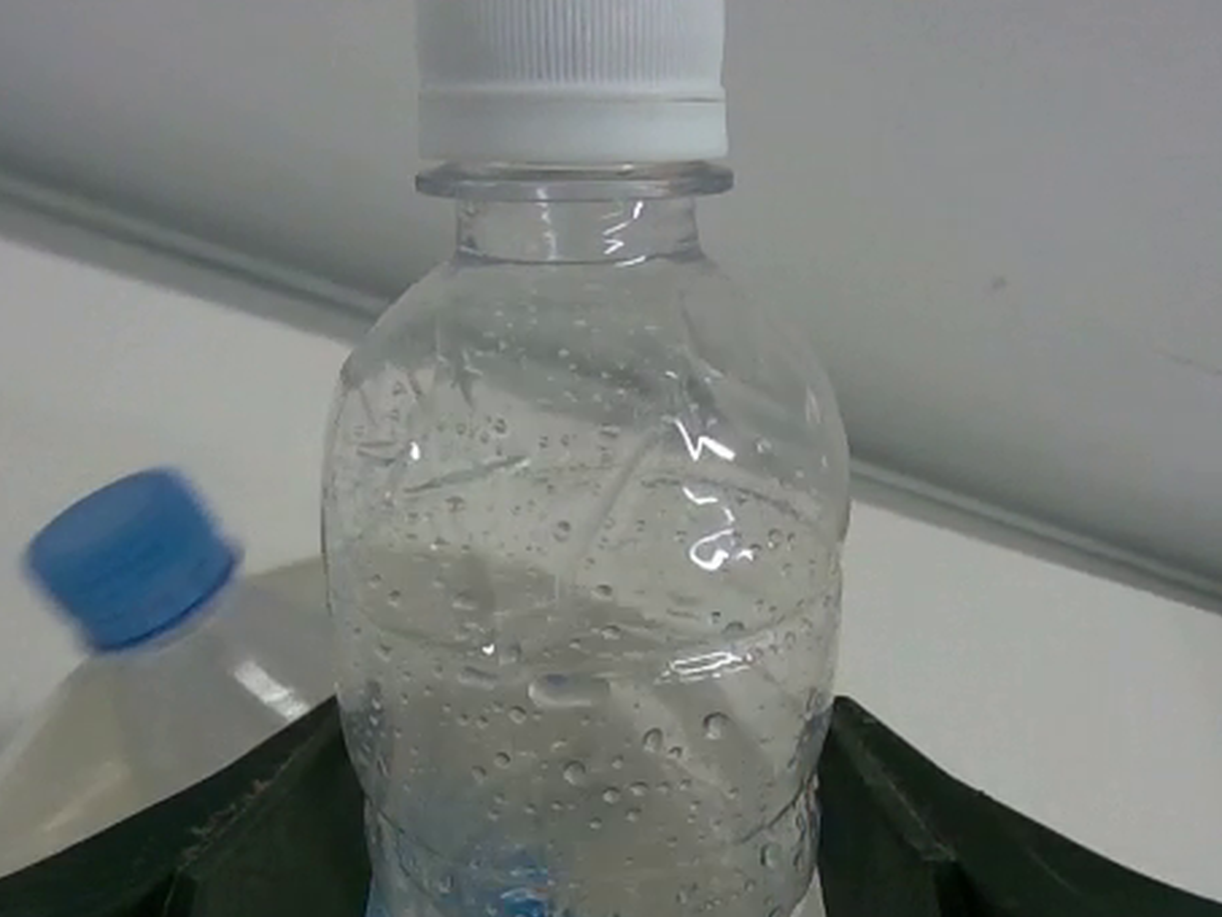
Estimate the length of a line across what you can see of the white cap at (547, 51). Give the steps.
Real span ~ 3.3 cm
Endpoints: (419, 51), (721, 51)
Apparent span = 721 - 419 = 302 px
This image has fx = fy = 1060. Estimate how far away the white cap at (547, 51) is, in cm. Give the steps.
Depth = focal length * real span / apparent span = 1060 * 3.3 / 302 = 11.6 cm
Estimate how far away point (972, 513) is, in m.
0.72
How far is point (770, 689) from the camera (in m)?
0.12
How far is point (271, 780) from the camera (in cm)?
10.9
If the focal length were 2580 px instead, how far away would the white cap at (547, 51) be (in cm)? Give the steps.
Depth = focal length * real span / apparent span = 2580 * 3.3 / 302 = 28.2 cm
